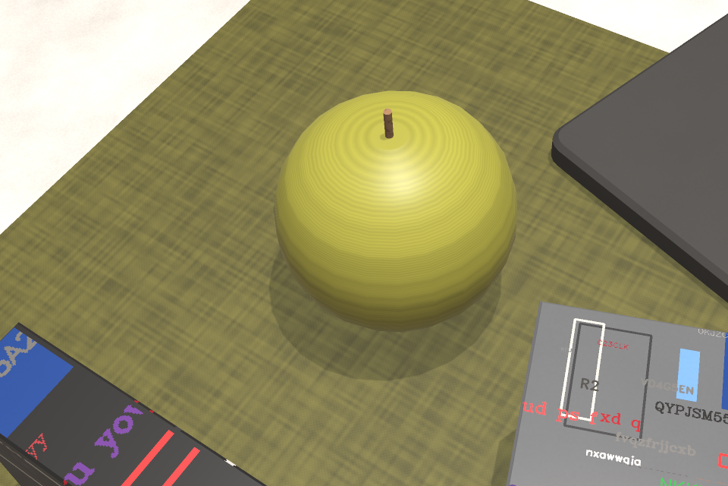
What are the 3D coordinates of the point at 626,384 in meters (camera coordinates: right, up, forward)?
(0.064, -0.035, 0.249)

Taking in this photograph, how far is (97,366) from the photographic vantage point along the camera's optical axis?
1.137ft

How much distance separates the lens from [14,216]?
39.2 centimetres

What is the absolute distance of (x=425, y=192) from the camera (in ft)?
0.963

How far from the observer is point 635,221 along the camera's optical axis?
1.178 feet

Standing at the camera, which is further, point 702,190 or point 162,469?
point 702,190

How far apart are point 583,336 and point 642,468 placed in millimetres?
37

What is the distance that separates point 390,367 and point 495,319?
40mm

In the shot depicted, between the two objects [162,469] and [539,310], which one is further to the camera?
[539,310]

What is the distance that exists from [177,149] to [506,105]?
0.132 meters

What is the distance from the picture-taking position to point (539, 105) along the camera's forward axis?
403 millimetres

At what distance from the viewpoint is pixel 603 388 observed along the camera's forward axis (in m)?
0.249

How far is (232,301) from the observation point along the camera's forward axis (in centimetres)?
35.8

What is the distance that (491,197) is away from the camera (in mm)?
303

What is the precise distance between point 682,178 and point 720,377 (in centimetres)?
12.8

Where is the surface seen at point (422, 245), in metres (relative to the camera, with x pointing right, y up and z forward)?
(0.017, -0.001, 0.293)

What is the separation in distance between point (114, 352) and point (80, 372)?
89 millimetres

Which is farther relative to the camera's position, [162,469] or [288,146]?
[288,146]

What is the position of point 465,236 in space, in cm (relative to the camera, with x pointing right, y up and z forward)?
(3.0, 0.2, 29.8)

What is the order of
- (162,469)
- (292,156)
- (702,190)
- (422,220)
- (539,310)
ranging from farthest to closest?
1. (702,190)
2. (292,156)
3. (422,220)
4. (539,310)
5. (162,469)

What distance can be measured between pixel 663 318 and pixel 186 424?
162 millimetres

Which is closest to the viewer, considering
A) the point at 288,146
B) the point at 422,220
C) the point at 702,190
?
the point at 422,220

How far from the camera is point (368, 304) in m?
0.305
